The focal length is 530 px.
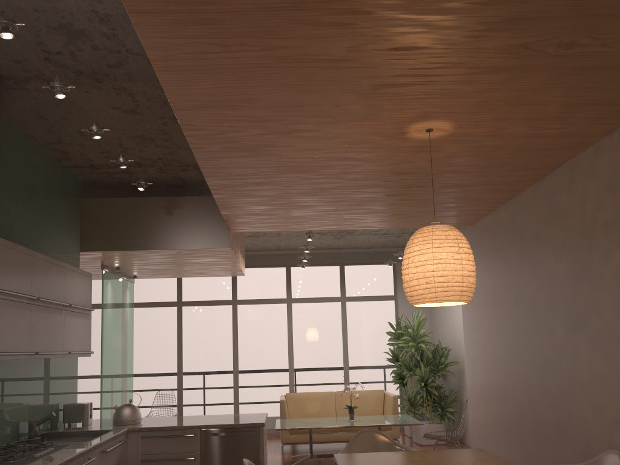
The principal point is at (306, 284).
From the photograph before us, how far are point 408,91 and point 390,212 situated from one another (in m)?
2.44

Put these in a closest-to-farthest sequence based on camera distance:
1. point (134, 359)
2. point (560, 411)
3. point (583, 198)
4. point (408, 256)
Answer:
point (408, 256), point (583, 198), point (560, 411), point (134, 359)

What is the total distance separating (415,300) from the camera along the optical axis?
9.65ft

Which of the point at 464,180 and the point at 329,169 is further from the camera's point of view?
the point at 464,180

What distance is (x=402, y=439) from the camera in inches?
346

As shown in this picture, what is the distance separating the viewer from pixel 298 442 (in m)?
7.92

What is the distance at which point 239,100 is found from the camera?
8.84 ft

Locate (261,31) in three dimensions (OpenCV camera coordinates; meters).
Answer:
(-0.18, -1.00, 2.12)

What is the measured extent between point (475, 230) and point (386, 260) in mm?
4531

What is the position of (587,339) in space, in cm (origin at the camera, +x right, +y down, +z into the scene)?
(190, 37, 360)

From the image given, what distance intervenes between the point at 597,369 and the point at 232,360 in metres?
7.20

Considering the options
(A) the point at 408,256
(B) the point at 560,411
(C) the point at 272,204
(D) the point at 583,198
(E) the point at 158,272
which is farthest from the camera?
(E) the point at 158,272

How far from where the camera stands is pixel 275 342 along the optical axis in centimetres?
992

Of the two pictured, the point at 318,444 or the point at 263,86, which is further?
the point at 318,444

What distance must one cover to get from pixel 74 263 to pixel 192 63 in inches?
144

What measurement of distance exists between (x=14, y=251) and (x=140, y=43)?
1.54m

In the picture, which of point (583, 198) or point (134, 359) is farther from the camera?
point (134, 359)

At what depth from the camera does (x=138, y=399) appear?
31.8 ft

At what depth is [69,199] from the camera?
211 inches

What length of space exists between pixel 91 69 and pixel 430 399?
685cm

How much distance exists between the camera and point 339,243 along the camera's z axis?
962 centimetres

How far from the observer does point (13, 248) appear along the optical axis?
3.44 meters

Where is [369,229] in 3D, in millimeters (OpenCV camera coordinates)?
(1017, -874, 8551)
